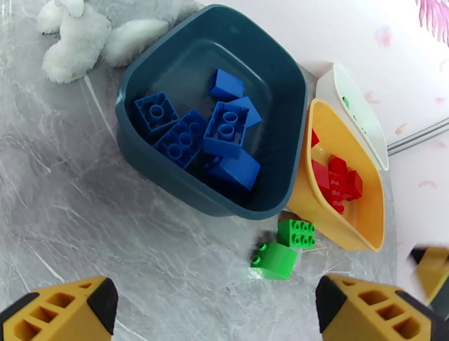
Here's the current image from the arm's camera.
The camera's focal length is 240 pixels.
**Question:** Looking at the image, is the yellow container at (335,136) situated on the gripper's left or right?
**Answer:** Right, that's it.

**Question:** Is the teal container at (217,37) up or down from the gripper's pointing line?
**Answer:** Move up.

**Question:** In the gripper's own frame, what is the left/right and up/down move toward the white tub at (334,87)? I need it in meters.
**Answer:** You'd move 0.206 meters right and 0.060 meters up.

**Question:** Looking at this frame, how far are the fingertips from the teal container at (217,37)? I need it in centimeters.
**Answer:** The teal container at (217,37) is 30.5 centimeters away.

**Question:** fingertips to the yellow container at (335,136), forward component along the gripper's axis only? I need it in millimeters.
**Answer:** 266 millimeters.

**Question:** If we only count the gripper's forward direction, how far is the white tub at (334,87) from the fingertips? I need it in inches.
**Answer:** Around 13.0 inches forward.

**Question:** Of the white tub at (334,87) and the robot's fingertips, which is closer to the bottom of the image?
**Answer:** The robot's fingertips are closer to the bottom edge than the white tub at (334,87).

